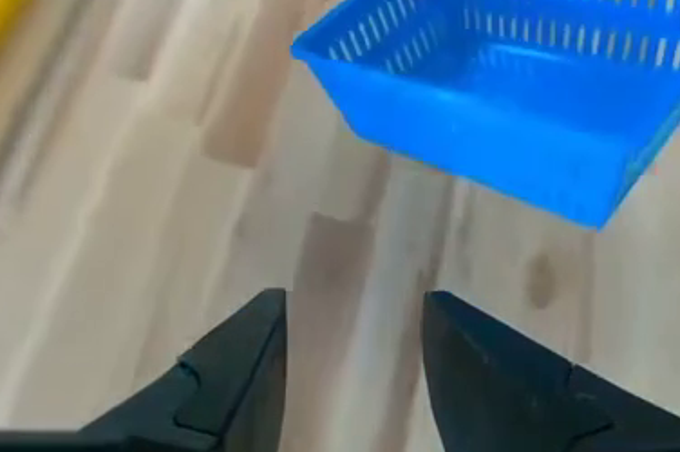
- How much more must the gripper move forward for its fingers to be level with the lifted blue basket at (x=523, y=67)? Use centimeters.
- Roughly 25.5 centimeters ahead of the tips.
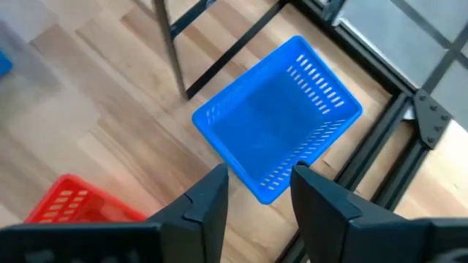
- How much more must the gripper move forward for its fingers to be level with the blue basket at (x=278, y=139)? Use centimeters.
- Roughly 18.6 centimeters ahead of the tips.
